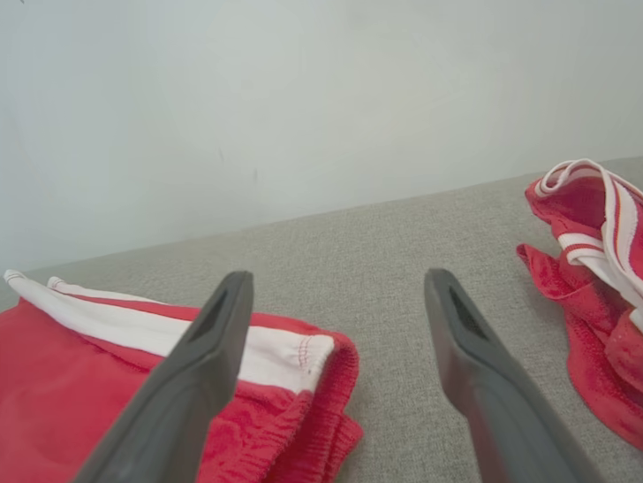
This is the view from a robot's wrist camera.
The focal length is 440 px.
If you measured straight from the point at 374,127 to the point at 446,331 with a ruler, what would you get, in mm? Answer in JSON.
Answer:
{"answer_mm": 434}
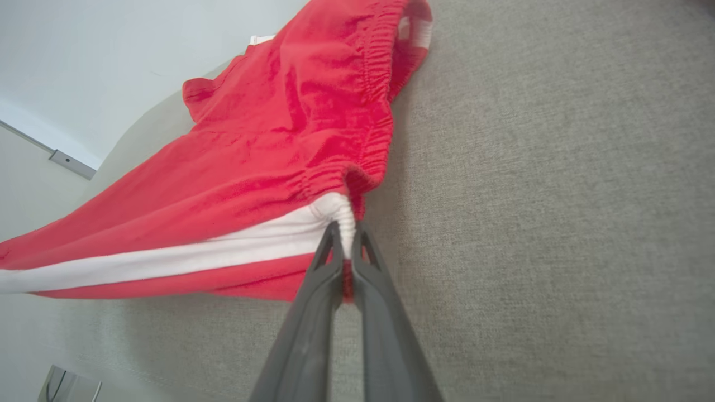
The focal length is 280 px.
If you measured straight from the point at 628,352 to the point at 489,19 with a ruler, what would you get, in mm? Answer in JSON.
Answer:
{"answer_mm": 165}
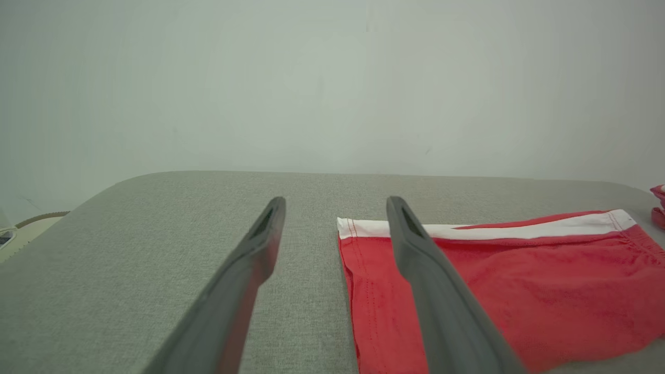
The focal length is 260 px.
If you measured straight from the point at 190,146 to the point at 260,32 with a ruler, what would you get, in mm? Answer in JSON.
Answer:
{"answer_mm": 291}
